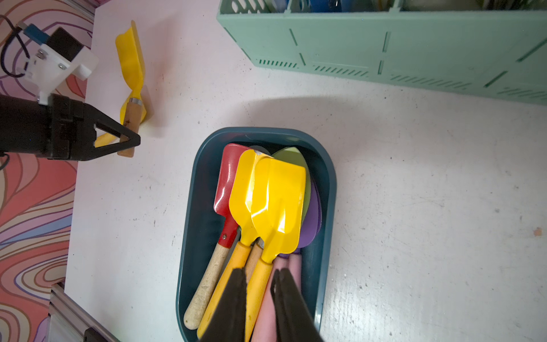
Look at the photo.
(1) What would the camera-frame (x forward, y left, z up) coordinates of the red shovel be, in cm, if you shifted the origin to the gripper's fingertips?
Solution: 13.8, 4.0, 7.1
